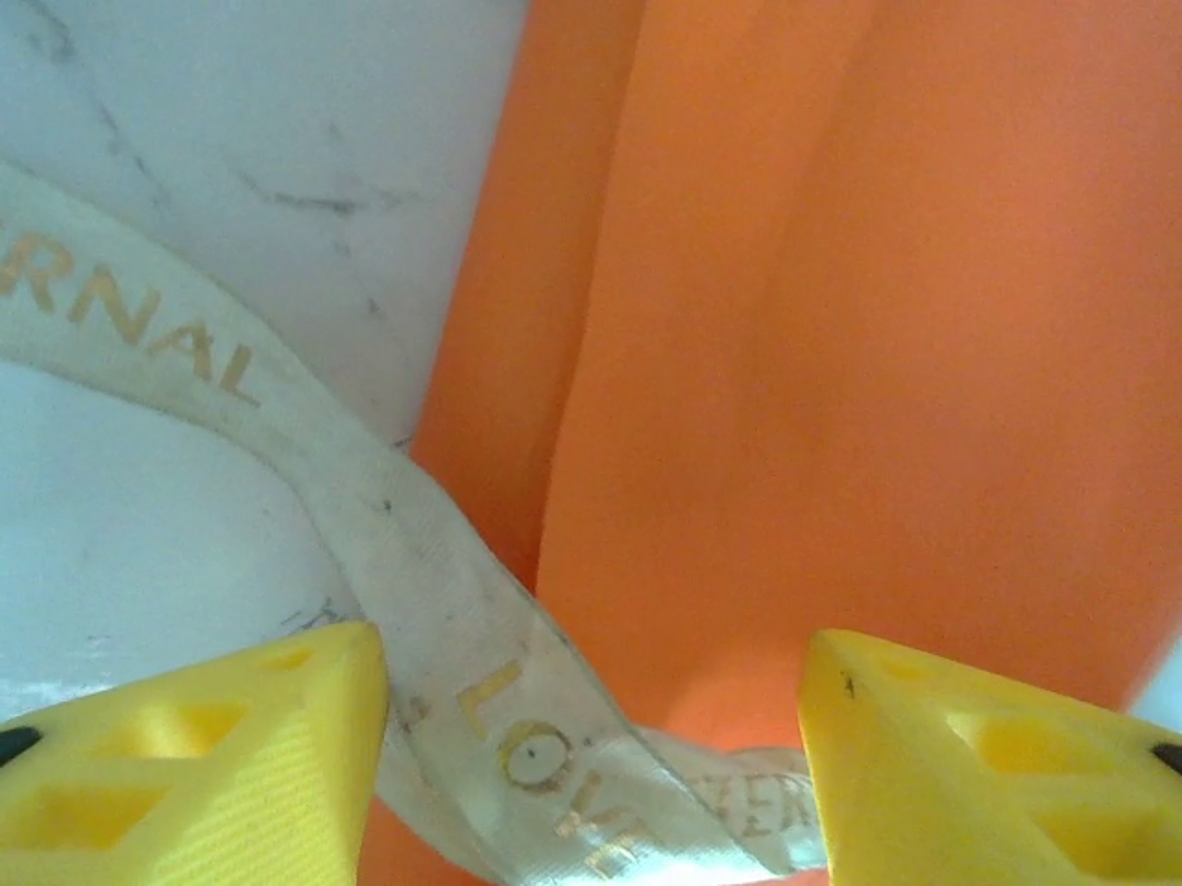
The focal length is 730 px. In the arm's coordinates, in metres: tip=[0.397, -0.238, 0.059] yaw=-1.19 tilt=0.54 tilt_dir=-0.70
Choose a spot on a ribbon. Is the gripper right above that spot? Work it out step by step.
Ribbon: pixel (499, 722)
Going straight down, the gripper lands at: (594, 663)
Offset right in the image: about -0.012 m
Offset up in the image: about -0.006 m
Image right, in the arm's axes = (cos(yaw), sin(yaw)) = (cos(-1.19), sin(-1.19)) = (0.372, -0.928)
Image up, in the arm's axes = (-sin(yaw), cos(yaw)) = (0.928, 0.372)
Move = offset right * image right + offset up * image up = -0.012 * (0.372, -0.928) + (-0.006) * (0.928, 0.372) = (-0.010, 0.009) m
Target = tip + move = (0.397, -0.238) + (-0.010, 0.009) = (0.387, -0.229) m
Length of the move = sqrt((-0.010)^2 + 0.009^2) = 0.013 m
Lined up (within 0.02 m)? 0.013 < 0.02, so yes
